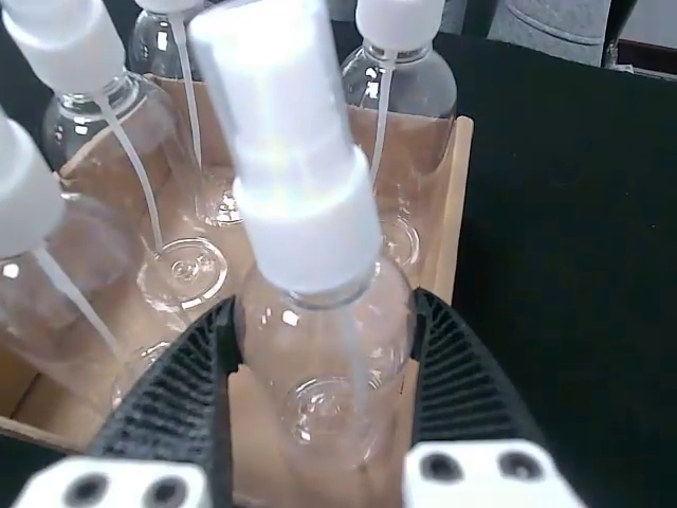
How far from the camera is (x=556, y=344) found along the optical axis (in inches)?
7.53

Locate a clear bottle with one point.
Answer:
[317, 381]

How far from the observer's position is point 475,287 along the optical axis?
8.20 inches

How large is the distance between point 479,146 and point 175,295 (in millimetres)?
174

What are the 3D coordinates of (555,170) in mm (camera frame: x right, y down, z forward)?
(114, -40, 247)

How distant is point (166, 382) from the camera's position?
0.323 ft

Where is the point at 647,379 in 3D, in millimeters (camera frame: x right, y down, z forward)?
(119, 49, 181)

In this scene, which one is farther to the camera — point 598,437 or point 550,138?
point 550,138

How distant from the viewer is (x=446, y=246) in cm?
15.9

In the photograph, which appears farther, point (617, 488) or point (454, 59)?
point (454, 59)

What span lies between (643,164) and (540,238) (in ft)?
0.258

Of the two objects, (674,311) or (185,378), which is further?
(674,311)

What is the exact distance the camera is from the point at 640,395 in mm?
178

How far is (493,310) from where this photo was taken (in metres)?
0.201

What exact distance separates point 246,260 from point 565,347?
13.8 centimetres

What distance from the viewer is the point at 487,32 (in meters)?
0.465

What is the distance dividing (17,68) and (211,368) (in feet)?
1.104

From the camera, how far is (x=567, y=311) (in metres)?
0.199
